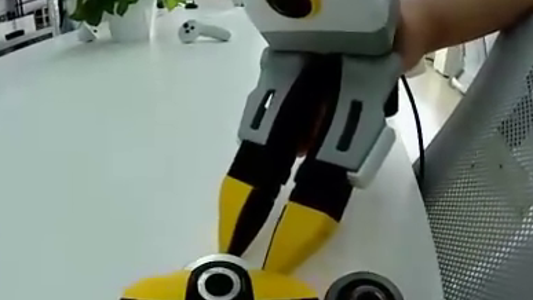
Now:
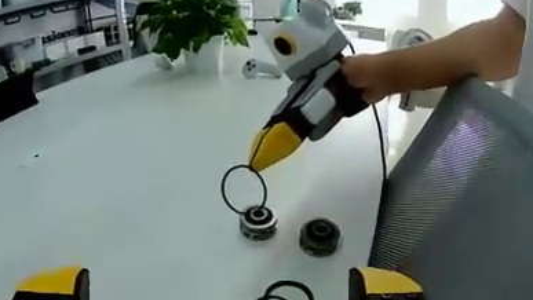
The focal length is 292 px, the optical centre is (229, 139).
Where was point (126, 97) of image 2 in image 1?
[31, 73]
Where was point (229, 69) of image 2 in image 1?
[162, 34]
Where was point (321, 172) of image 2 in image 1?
hidden
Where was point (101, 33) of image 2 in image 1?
[31, 17]
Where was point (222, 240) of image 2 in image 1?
out of view
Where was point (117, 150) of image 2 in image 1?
out of view
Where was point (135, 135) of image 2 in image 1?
[24, 120]
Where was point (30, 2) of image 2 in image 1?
out of view
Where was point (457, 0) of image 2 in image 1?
out of view
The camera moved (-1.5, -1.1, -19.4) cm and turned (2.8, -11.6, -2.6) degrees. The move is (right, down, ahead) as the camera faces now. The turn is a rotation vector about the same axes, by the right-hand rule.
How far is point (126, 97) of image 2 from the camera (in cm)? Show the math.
Same point in image 1: (31, 73)
Lens distortion: too large to triangulate
Estimated depth ≈ 80.5 cm
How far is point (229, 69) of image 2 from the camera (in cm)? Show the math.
Same point in image 1: (162, 34)
Lens distortion: too large to triangulate
Estimated depth ≈ 101.5 cm
